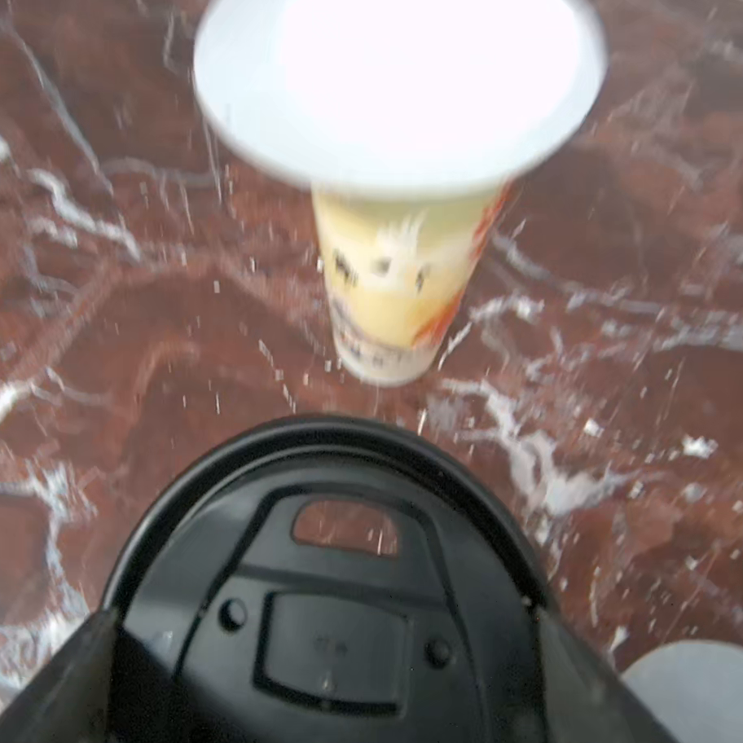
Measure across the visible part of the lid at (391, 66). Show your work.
True span ≈ 12.0 cm
Opposite edges: (195, 52), (601, 82)
Apparent span = √((601 − 195)² + (82 − 52)²) = 407 px
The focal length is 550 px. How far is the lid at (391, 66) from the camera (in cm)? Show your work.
Depth = focal length × true span ÷ apparent span = 550 × 12.0 ÷ 407 = 16.2 cm
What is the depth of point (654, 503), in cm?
26.3
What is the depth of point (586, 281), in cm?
32.8
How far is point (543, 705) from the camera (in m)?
0.09
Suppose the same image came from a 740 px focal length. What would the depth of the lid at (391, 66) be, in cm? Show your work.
Depth = focal length × true span ÷ apparent span = 740 × 12.0 ÷ 407 = 21.8 cm
